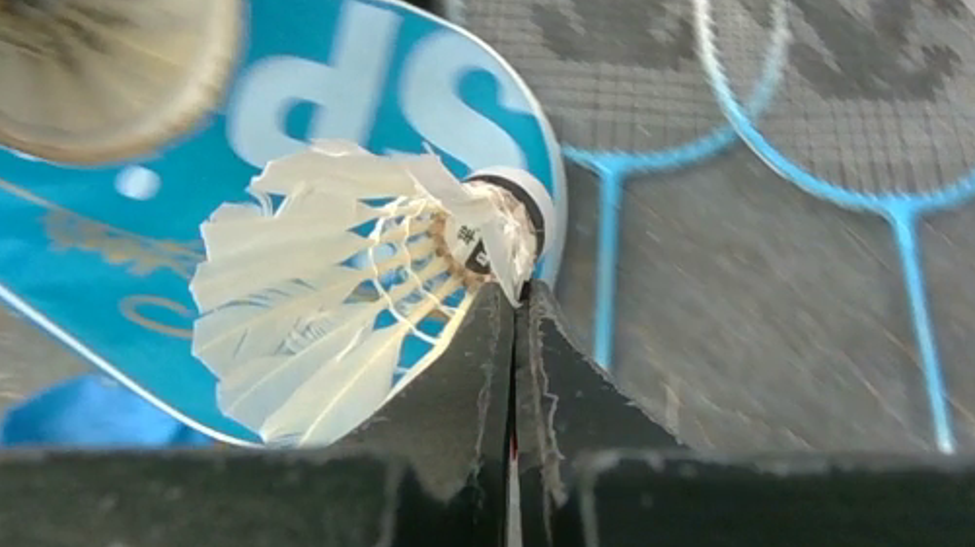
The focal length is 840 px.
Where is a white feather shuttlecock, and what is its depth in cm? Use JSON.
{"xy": [349, 267], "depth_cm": 16.0}
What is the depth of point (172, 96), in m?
0.201
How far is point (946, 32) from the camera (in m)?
0.498
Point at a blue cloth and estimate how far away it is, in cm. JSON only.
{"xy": [84, 413], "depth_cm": 41.1}
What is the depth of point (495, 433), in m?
0.082
